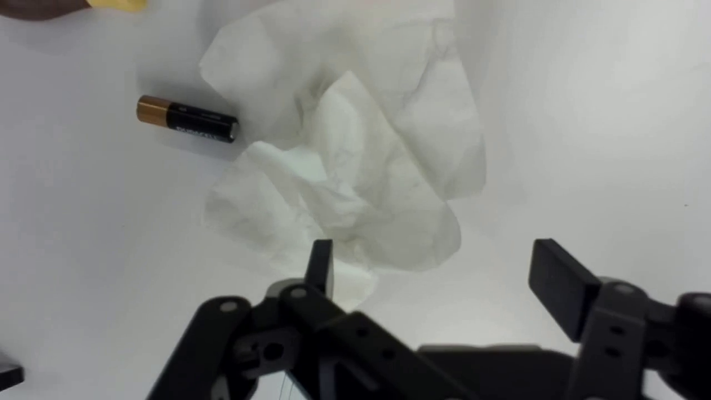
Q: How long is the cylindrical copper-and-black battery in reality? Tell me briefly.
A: Roughly 4.9 cm at its longest.
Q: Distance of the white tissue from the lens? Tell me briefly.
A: I'd estimate 18.2 cm.
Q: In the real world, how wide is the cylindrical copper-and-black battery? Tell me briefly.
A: 1.3 cm
